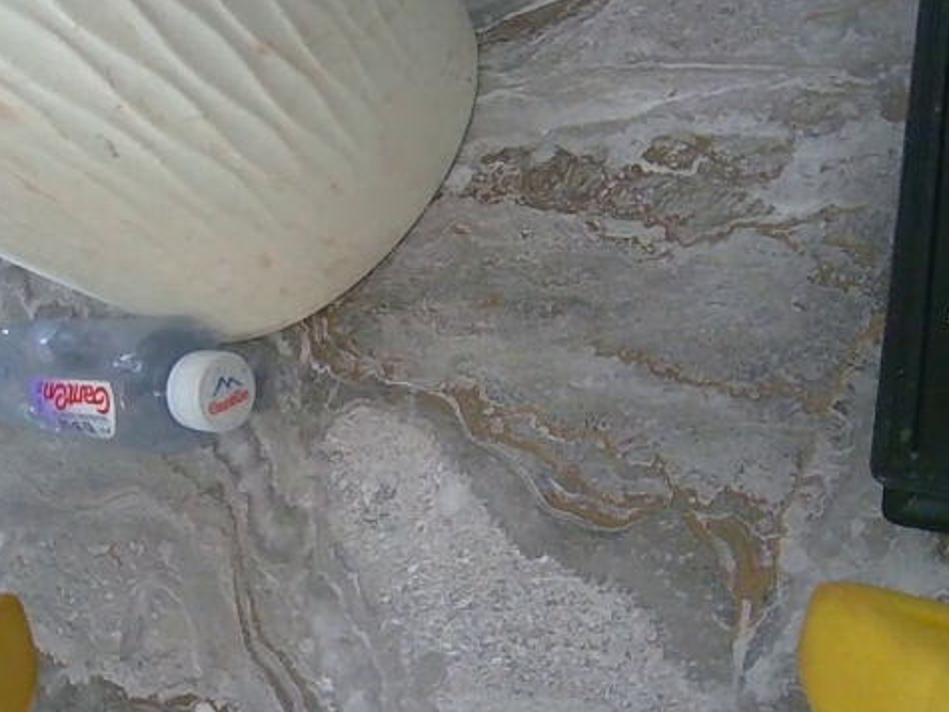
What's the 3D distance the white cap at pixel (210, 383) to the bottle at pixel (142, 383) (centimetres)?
about 2.8 cm
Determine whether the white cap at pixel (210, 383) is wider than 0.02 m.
yes
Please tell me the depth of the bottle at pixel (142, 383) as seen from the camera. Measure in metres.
about 0.303 m
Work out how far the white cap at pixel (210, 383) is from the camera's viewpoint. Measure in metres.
about 0.299 m
